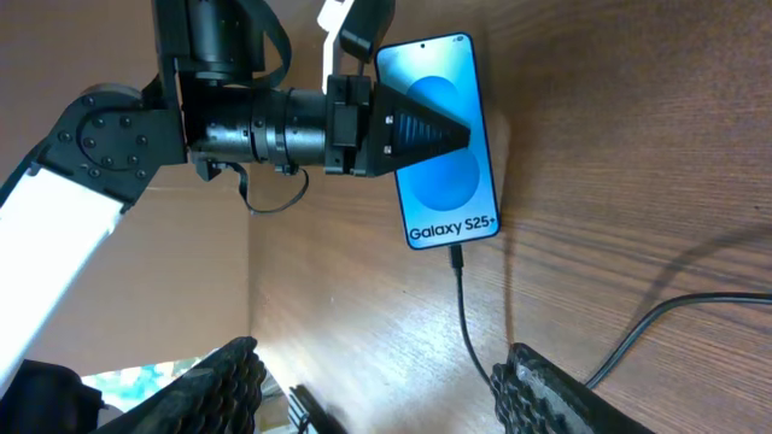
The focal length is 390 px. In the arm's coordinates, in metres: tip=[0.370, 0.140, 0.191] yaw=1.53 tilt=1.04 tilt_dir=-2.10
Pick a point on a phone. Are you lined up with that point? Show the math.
Phone: pixel (452, 194)
Spot straight below the gripper: (698, 281)
Gap right in the image ~ -0.148 m
Gap up in the image ~ 0.049 m
Image right, in the arm's axes = (cos(yaw), sin(yaw)) = (cos(1.53), sin(1.53)) = (0.041, 0.999)
Image up, in the arm's axes = (-sin(yaw), cos(yaw)) = (-0.999, 0.041)
Move = gap right * image right + gap up * image up = -0.148 * (0.041, 0.999) + 0.049 * (-0.999, 0.041) = (-0.055, -0.146) m
Goal = tip + move = (0.370, 0.140) + (-0.055, -0.146) = (0.315, -0.006) m
Length of the move = sqrt((-0.055)**2 + (-0.146)**2) = 0.156 m
Lined up (within 0.02 m)? 0.156 >= 0.02, so no
